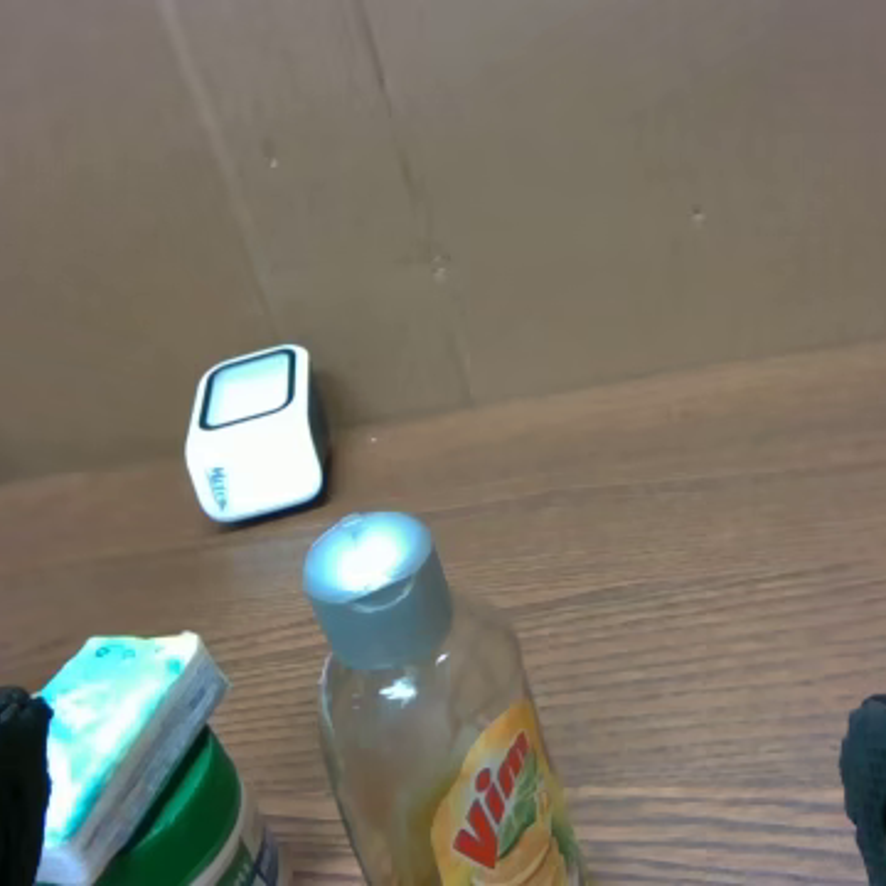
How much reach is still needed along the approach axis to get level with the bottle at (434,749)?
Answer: 0.067 m
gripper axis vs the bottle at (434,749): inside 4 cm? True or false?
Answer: False
